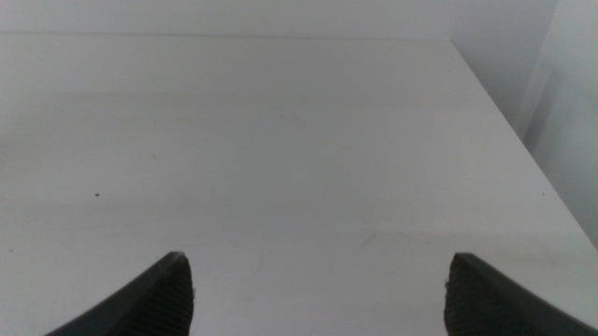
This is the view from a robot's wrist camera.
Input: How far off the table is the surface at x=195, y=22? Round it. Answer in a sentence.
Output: Relative to the table, the height of the surface at x=195, y=22 is 0.02 m.
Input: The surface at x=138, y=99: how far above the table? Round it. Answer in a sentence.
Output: The surface at x=138, y=99 is 0.00 m above the table.
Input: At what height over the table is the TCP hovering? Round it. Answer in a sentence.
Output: The fingertips are 0.14 m off the table.
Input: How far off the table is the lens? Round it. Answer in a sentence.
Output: The camera is 0.24 m above the table.
